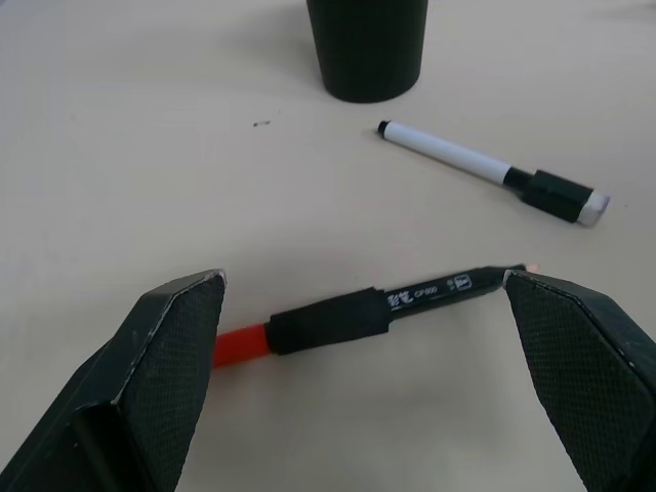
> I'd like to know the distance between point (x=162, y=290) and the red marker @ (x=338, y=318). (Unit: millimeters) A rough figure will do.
about 78 mm
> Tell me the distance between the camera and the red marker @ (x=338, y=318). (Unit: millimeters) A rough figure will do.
about 148 mm
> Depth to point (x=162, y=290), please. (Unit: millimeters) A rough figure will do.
about 81 mm
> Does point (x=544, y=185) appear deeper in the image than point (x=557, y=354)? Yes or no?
yes
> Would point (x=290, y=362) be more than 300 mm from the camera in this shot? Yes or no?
no
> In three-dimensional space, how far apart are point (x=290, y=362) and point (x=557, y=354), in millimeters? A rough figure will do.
about 91 mm
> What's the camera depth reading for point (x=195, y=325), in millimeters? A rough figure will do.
about 83 mm
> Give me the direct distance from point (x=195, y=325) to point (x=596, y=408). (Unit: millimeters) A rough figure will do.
about 75 mm
